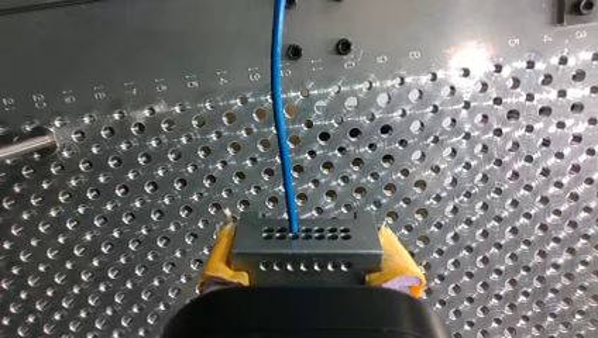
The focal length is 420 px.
What's the distance from my viewpoint to the spot at <442, 292> in millimeters?
Answer: Roughly 306 millimeters.
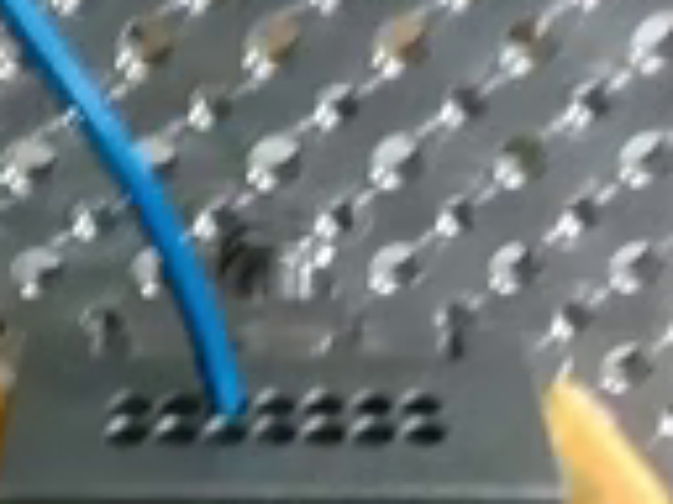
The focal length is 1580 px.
What's the distance from my viewpoint to the spot at <491, 55> in millimeters?
Answer: Roughly 249 millimeters.
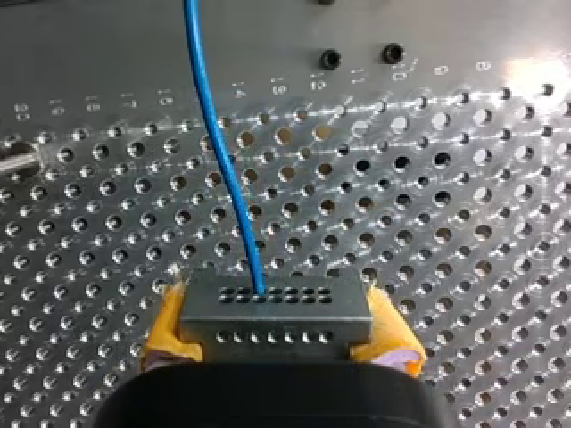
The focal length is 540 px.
What's the distance from my viewpoint to the table at <466, 222> in millimeters?
Answer: Roughly 288 millimeters.
